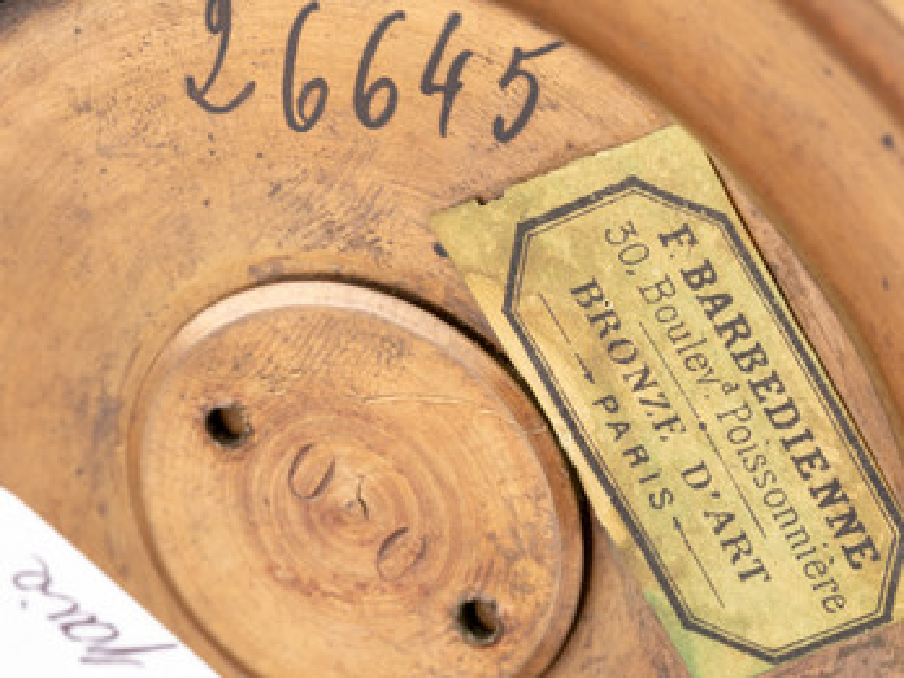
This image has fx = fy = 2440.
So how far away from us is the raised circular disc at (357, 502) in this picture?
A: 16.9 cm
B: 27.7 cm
A
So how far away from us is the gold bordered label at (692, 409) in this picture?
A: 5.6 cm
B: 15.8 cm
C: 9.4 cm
B
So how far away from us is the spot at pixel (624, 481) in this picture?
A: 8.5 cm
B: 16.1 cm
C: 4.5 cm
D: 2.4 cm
B
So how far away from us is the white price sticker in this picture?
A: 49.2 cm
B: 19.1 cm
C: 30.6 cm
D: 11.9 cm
B
